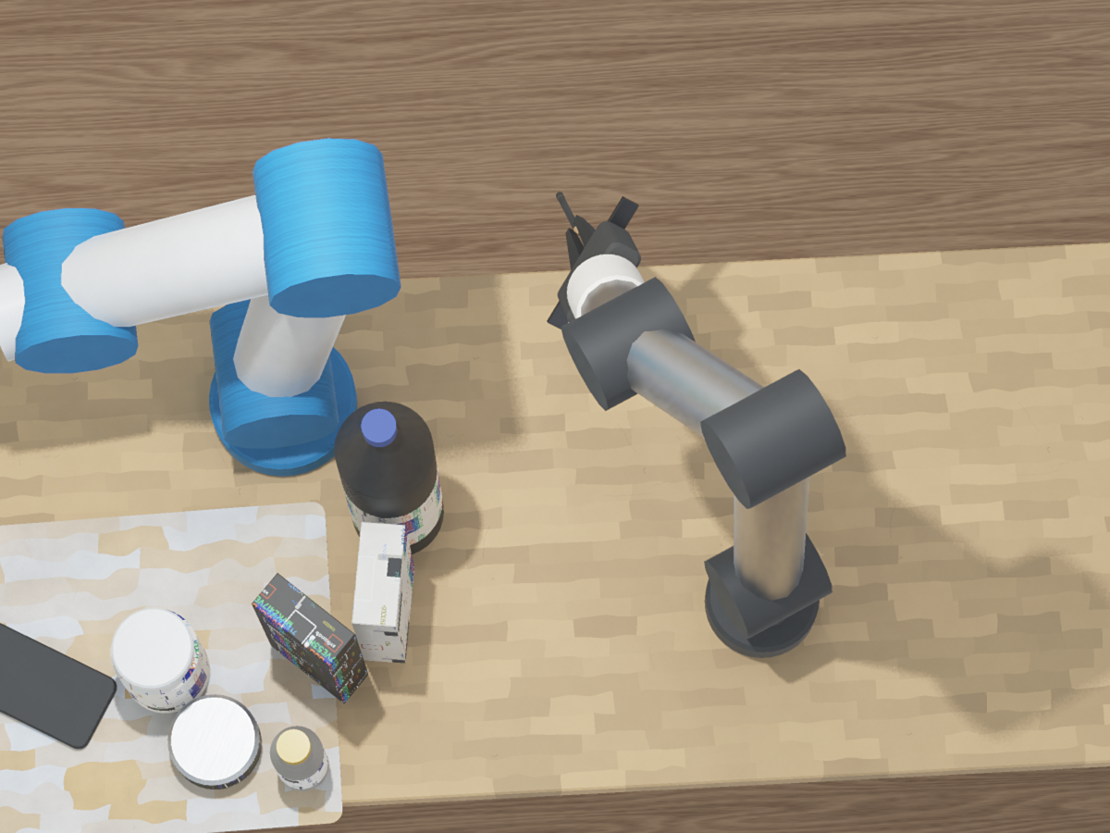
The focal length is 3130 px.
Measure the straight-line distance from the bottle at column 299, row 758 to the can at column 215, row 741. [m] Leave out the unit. 0.12
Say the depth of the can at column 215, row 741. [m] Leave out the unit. 2.90
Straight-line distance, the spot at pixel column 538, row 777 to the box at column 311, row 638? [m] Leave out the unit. 0.29
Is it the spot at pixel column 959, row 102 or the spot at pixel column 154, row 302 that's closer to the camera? spot at pixel column 154, row 302
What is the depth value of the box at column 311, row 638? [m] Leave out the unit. 2.76
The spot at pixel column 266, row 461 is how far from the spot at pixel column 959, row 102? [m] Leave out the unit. 1.35
